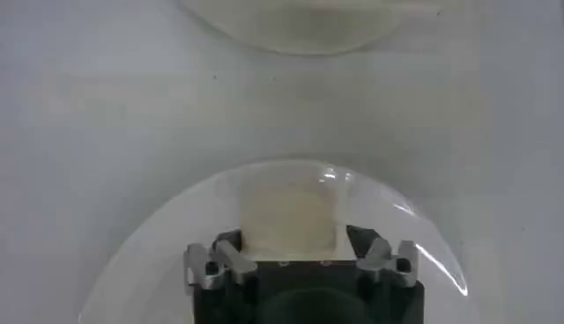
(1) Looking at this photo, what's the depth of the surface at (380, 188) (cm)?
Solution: The surface at (380, 188) sits about 23.1 cm away.
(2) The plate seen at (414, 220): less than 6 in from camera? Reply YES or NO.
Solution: NO.
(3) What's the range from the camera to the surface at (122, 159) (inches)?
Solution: 9.0 in or so.
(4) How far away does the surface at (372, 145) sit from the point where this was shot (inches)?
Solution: Roughly 10.3 in.
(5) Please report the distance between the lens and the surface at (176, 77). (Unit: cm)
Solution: Roughly 24.3 cm.
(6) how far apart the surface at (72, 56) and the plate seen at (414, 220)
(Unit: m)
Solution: Somewhere around 0.312 m.
